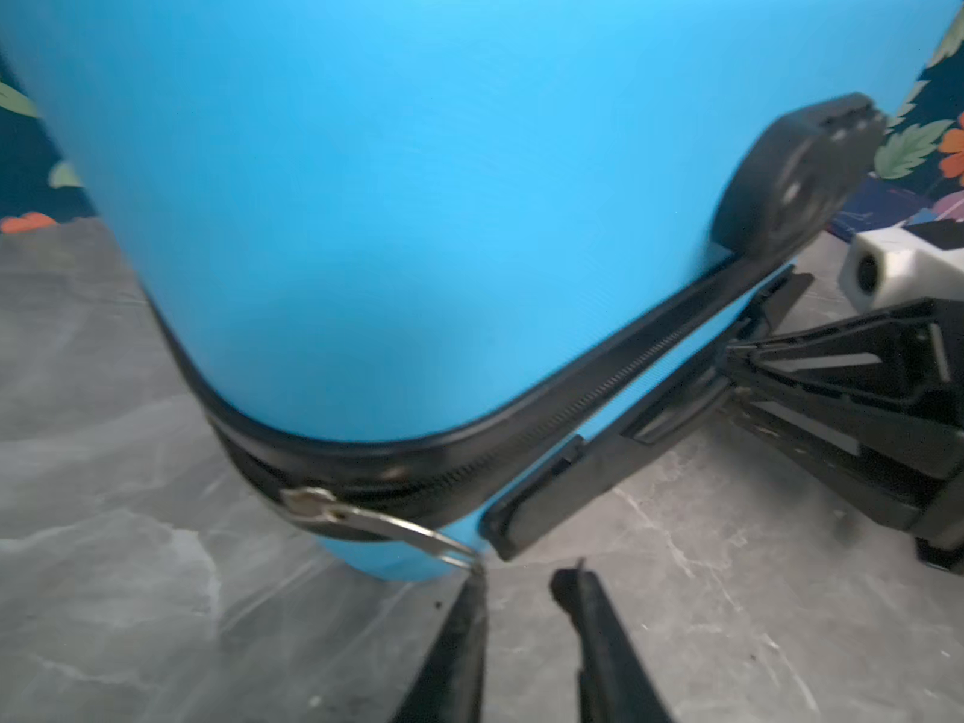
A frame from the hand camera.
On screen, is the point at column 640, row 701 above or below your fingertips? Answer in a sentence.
The point at column 640, row 701 appears below the fingertips in the camera image.
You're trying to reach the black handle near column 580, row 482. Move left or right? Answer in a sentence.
Aligning the TCP with the black handle near column 580, row 482 requires a shift to the right.
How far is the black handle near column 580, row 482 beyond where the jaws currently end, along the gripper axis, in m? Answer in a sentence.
Measured along the approach axis, the fingertips are short of the black handle near column 580, row 482 by 0.048 m.
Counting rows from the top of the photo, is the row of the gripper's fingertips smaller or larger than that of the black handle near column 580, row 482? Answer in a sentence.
The row number is larger for the gripper's fingertips.
